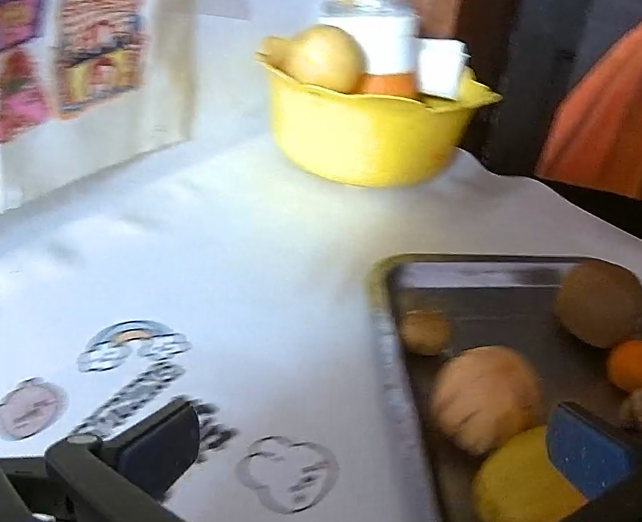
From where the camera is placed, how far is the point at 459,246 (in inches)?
16.39

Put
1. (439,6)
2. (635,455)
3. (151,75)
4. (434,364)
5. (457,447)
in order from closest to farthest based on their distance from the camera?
(635,455) < (457,447) < (434,364) < (151,75) < (439,6)

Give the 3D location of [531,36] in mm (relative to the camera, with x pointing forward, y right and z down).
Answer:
(679, 288, -318)

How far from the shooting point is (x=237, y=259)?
365 millimetres

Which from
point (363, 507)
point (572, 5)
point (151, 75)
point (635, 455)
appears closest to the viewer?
point (635, 455)

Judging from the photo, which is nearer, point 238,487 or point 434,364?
point 238,487

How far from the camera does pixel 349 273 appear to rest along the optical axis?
0.367 m

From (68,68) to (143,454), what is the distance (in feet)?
1.000

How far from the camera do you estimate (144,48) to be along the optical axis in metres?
0.372

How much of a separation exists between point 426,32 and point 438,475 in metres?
0.450

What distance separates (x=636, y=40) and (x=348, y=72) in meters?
0.556

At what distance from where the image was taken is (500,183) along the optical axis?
52.4cm

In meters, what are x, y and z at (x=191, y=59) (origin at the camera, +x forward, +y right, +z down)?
(0.429, -0.111, -0.168)

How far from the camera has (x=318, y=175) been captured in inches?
18.98

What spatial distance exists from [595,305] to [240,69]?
36.8cm

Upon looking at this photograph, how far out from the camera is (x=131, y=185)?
1.379 ft

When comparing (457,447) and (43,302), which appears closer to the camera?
(457,447)

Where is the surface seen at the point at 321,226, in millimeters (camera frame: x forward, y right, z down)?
(413, 0, -26)

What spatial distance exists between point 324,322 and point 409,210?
168 millimetres

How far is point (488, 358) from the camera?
0.243m

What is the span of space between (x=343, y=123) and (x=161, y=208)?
0.504 feet

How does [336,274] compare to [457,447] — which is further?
[336,274]

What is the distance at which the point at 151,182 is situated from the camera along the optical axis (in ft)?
1.423
